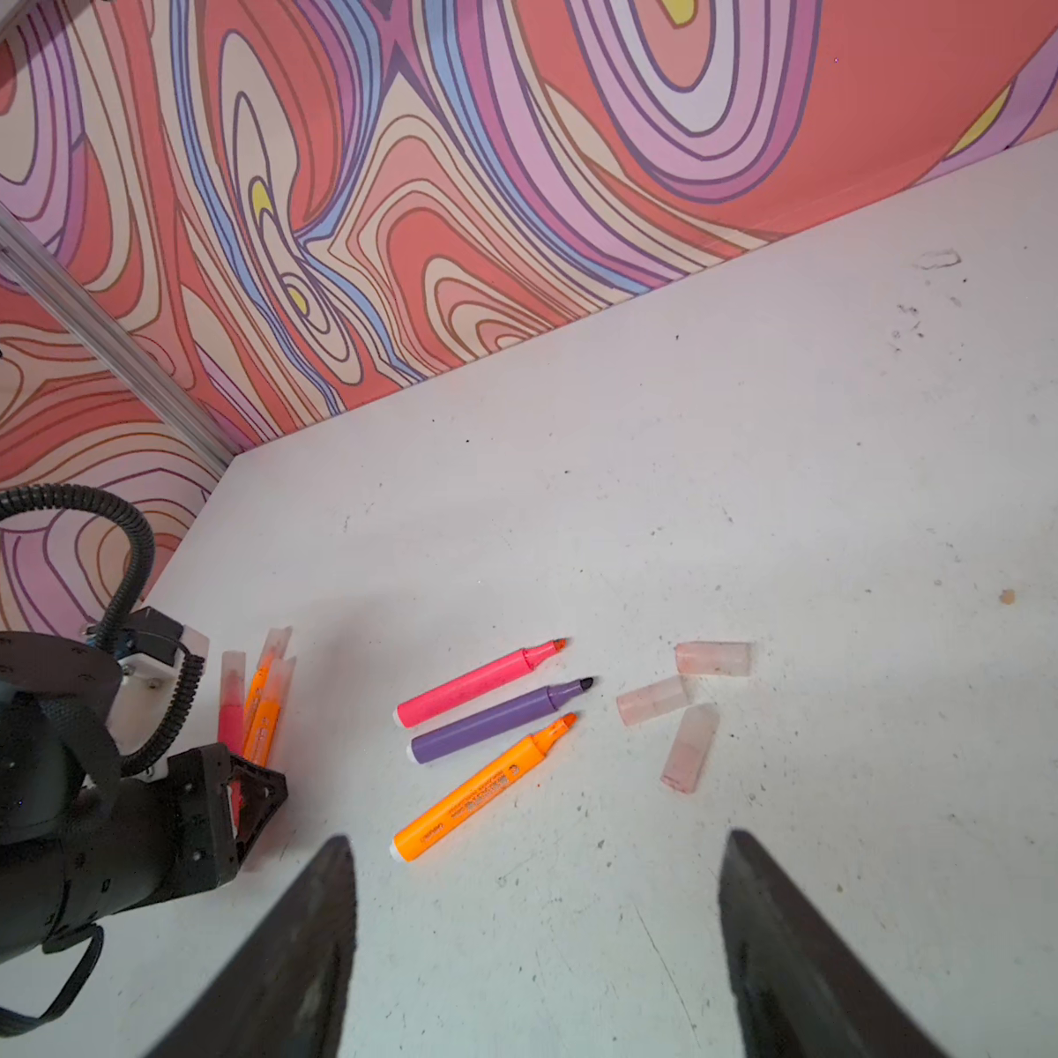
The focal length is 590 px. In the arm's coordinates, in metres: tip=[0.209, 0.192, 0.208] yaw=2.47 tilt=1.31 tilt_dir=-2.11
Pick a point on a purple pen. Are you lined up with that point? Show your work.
Purple pen: at (535, 703)
Where the gripper would land if lowered straight down: (774, 1044)
Error right in the picture ~ -0.088 m
Error up in the picture ~ 0.149 m
Picture right, in the arm's axes = (cos(yaw), sin(yaw)) = (cos(2.47), sin(2.47)) = (-0.783, 0.622)
Picture up, in the arm's axes = (-sin(yaw), cos(yaw)) = (-0.622, -0.783)
Move = error right * picture right + error up * picture up = -0.088 * (-0.783, 0.622) + 0.149 * (-0.622, -0.783) = (-0.024, -0.171) m
Target = tip + move = (0.209, 0.192) + (-0.024, -0.171) = (0.185, 0.021) m
Distance to move = sqrt((-0.024)**2 + (-0.171)**2) = 0.173 m
Lined up (within 0.02 m)? 0.173 >= 0.02, so no
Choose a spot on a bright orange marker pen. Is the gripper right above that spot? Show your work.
Bright orange marker pen: at (523, 758)
Where the gripper would land if lowered straight down: (774, 1044)
Error right in the picture ~ -0.097 m
Error up in the picture ~ 0.121 m
Picture right, in the arm's axes = (cos(yaw), sin(yaw)) = (cos(2.47), sin(2.47)) = (-0.783, 0.622)
Picture up, in the arm's axes = (-sin(yaw), cos(yaw)) = (-0.622, -0.783)
Move = error right * picture right + error up * picture up = -0.097 * (-0.783, 0.622) + 0.121 * (-0.622, -0.783) = (0.001, -0.155) m
Target = tip + move = (0.209, 0.192) + (0.001, -0.155) = (0.210, 0.037) m
Distance to move = sqrt(0.001**2 + (-0.155)**2) = 0.155 m
Lined up (within 0.02 m)? 0.155 >= 0.02, so no
